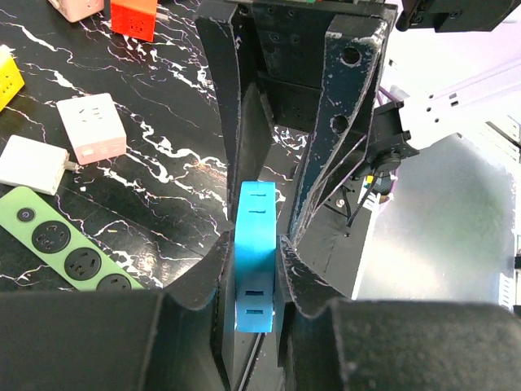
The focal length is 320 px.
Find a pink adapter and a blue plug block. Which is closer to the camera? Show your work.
Pink adapter: pixel (91, 120), depth ≈ 36.8 cm
Blue plug block: pixel (256, 227), depth ≈ 12.8 cm
Compare the depths: 12.8 < 36.8
Closer: blue plug block
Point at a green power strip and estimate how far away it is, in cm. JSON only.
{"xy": [28, 217], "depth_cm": 34.2}
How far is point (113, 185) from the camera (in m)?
0.415
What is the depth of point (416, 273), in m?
0.574
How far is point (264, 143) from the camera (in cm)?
20.9
